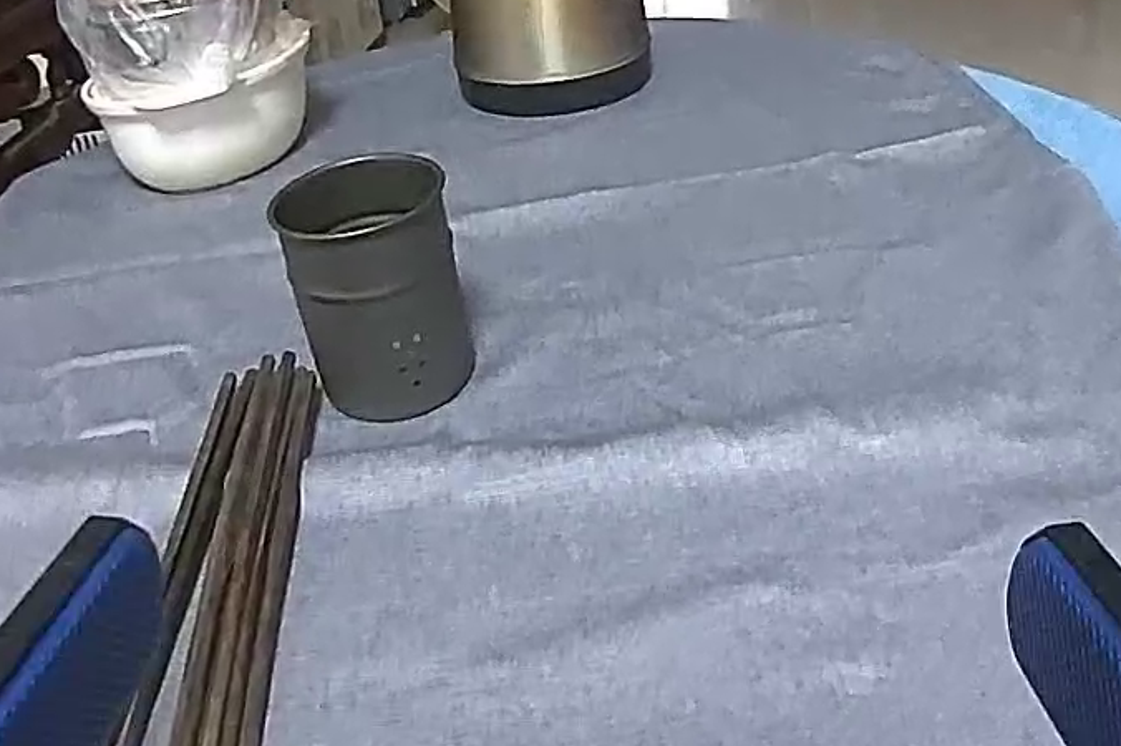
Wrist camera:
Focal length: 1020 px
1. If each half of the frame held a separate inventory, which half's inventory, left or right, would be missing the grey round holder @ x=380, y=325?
right
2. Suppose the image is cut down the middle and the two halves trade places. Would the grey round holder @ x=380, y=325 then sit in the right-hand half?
yes
